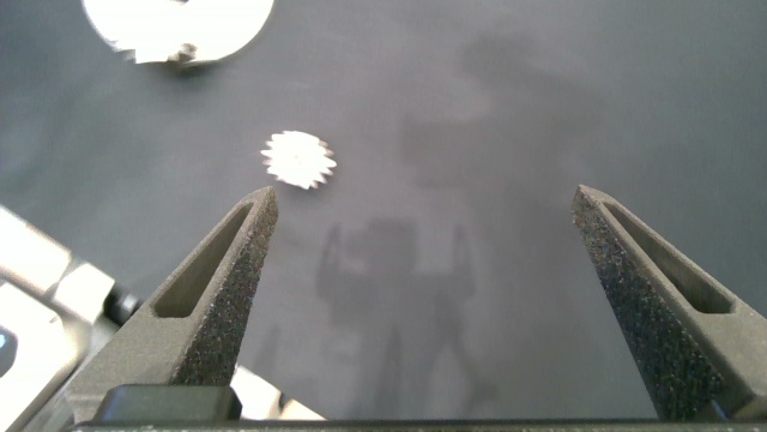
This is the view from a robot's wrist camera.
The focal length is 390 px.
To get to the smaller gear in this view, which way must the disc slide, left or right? right
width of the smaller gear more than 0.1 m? no
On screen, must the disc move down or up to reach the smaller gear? down
